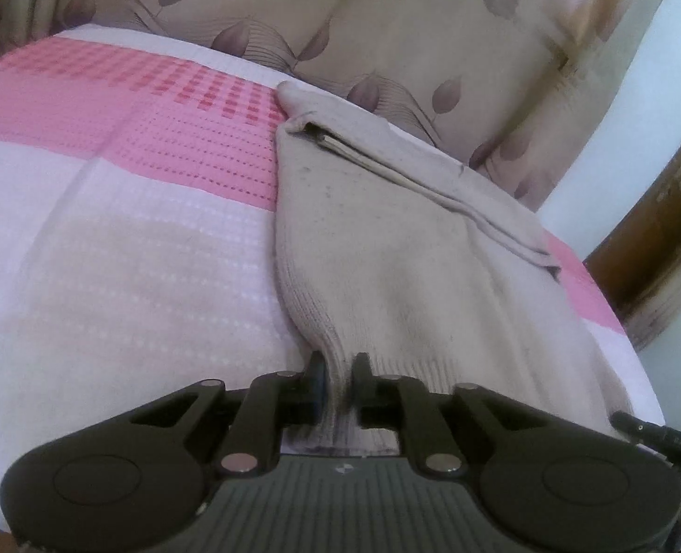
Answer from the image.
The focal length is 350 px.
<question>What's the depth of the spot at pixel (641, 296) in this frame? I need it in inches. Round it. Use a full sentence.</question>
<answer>The camera is separated from the spot at pixel (641, 296) by 41 inches.</answer>
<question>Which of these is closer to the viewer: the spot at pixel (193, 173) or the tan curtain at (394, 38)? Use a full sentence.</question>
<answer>For the spot at pixel (193, 173) versus the tan curtain at (394, 38), closer to the camera is the spot at pixel (193, 173).</answer>
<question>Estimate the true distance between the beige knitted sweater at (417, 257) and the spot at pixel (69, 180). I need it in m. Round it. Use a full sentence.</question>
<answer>The estimated distance from the spot at pixel (69, 180) to the beige knitted sweater at (417, 257) is 0.26 meters.</answer>
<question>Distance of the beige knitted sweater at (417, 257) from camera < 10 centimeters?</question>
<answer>No.</answer>
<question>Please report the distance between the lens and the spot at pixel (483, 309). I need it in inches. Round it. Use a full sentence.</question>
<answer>Relative to the camera, the spot at pixel (483, 309) sits at a depth of 10 inches.</answer>
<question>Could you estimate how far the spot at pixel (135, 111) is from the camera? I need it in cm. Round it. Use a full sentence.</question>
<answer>From the viewpoint of this photo, the spot at pixel (135, 111) is 24 centimeters away.</answer>
